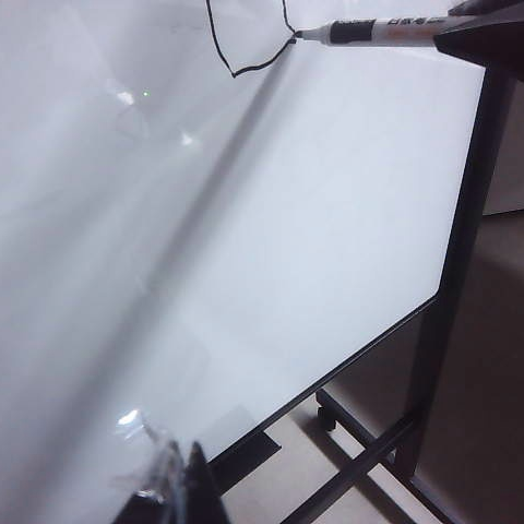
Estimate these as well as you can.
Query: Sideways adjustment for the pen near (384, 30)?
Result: 9.2 centimeters to the right, more or less.
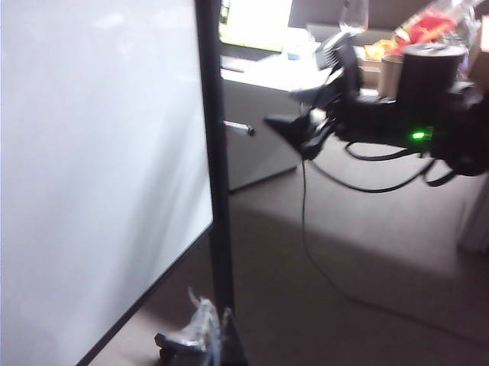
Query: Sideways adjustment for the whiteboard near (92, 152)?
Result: 15.6 centimeters to the left, more or less.
